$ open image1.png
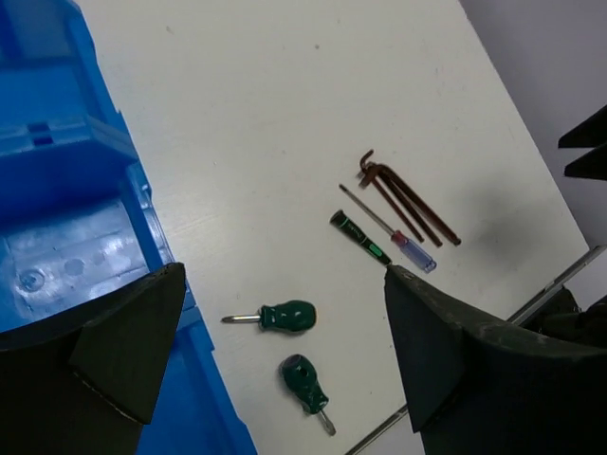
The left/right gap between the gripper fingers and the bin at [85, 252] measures 19.2 cm to the left.
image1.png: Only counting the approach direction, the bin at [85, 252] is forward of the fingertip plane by 12.0 cm.
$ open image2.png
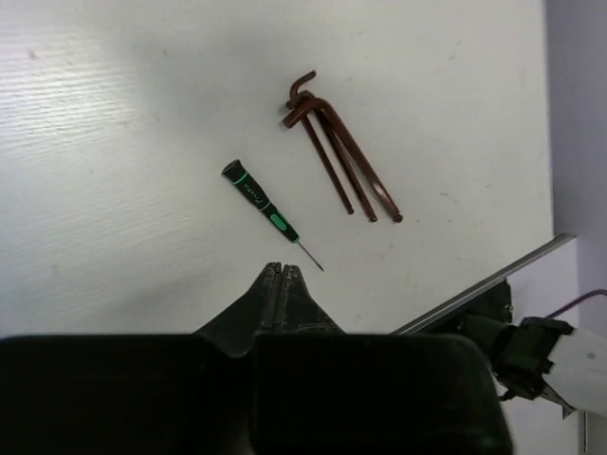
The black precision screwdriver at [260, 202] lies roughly 19.3 cm from the fingertips.
